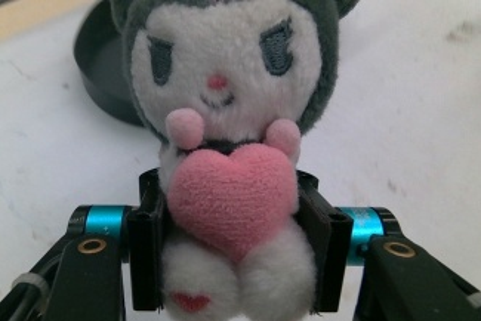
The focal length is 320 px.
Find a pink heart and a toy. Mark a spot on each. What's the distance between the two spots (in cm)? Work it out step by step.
Pink heart: pixel (234, 193), depth ~ 7.6 cm
Toy: pixel (231, 62), depth ~ 7.8 cm
Difference across the image ~ 3.1 cm
Depth difference = 7.8 - 7.6 = 0.2 cm
Straight-line distance = sqrt(difference across the image**2 + depth difference**2) = sqrt(3.1**2 + 0.2**2) = 3.1 cm
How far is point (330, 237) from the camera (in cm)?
7.5
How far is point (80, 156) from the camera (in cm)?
24.2
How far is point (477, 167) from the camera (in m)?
0.258
